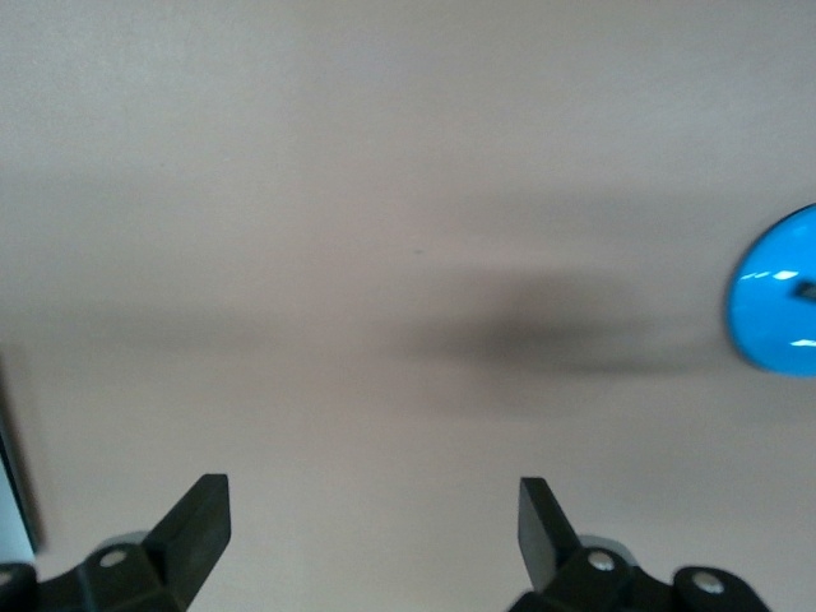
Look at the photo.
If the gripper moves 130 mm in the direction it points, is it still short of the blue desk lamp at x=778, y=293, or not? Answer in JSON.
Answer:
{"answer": true}
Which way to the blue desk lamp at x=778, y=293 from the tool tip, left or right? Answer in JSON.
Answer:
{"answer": "right"}
